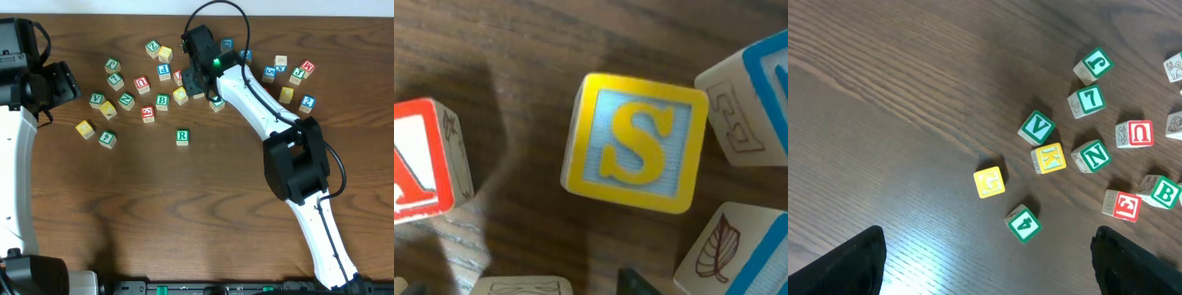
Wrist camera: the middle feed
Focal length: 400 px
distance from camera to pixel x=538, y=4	12.9cm.
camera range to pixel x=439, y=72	12.4cm.
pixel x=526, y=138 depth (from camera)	12.6cm.
